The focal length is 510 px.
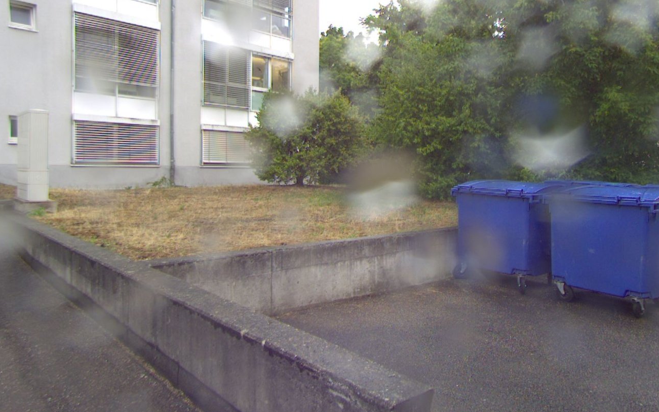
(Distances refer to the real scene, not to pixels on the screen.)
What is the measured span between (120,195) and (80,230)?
5.03m

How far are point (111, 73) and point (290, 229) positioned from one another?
12.1 meters

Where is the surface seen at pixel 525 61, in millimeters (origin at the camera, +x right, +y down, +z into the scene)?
(4337, -3072, 10929)

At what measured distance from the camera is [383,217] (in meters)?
8.20

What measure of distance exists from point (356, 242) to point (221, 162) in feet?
45.7

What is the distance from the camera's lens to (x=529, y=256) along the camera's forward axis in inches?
250

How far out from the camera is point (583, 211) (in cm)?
567

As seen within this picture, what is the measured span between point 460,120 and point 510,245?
222 inches

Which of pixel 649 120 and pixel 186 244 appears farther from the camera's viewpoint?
pixel 649 120

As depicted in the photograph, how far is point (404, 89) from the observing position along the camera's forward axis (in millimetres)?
11832

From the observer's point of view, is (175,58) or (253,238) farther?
(175,58)

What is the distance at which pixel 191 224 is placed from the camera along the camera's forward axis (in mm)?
6772

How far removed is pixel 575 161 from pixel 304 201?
19.7 ft

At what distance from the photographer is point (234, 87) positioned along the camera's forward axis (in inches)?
758

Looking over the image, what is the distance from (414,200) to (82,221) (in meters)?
6.30

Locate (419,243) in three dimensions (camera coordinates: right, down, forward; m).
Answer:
(1.17, 0.46, 6.64)

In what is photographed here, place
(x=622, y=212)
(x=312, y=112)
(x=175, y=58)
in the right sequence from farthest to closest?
(x=175, y=58) → (x=312, y=112) → (x=622, y=212)

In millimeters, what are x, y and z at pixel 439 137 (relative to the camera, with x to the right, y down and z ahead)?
(2722, -1630, 12366)

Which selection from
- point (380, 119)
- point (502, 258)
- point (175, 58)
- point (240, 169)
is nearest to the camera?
point (502, 258)

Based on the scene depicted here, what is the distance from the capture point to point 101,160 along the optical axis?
1578 centimetres

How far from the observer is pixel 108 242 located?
17.5 ft

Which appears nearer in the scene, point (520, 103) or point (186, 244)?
point (186, 244)

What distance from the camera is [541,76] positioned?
971 centimetres
